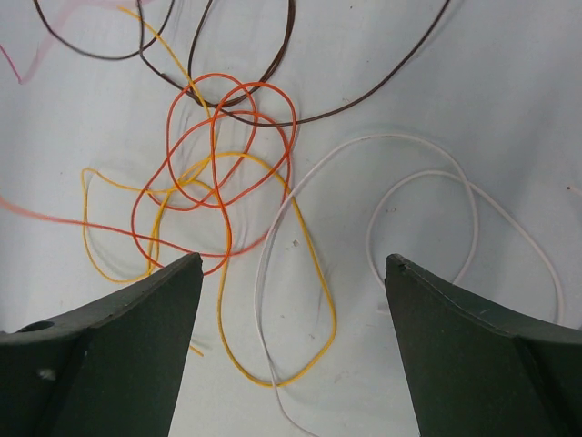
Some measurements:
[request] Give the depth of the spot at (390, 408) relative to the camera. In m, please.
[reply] 0.186 meters
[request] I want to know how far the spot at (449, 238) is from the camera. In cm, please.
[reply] 17.1 centimeters
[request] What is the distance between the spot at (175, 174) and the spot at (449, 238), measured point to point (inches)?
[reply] 7.4 inches
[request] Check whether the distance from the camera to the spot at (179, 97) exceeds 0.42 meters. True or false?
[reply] False
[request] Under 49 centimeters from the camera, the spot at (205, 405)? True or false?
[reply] True
